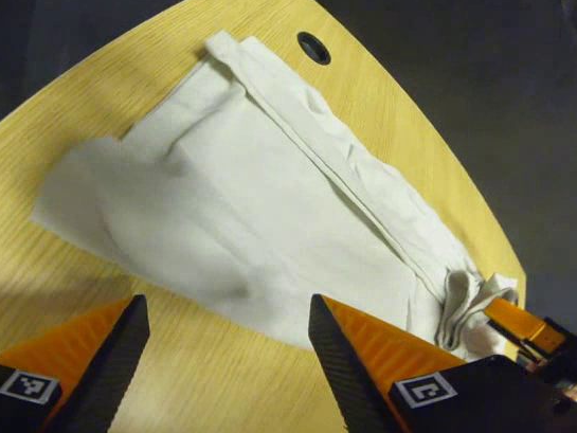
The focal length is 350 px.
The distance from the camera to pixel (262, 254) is 23.9 centimeters.
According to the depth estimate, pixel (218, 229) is 21.8 centimeters from the camera.
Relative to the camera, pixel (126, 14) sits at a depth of 37.8 centimeters.
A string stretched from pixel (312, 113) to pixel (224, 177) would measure 14.5 centimeters.
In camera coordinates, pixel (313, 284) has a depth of 26.5 centimeters.
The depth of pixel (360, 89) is 44.1 centimeters.
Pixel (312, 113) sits 32.5 centimeters from the camera.
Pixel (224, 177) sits 23.2 centimeters from the camera.
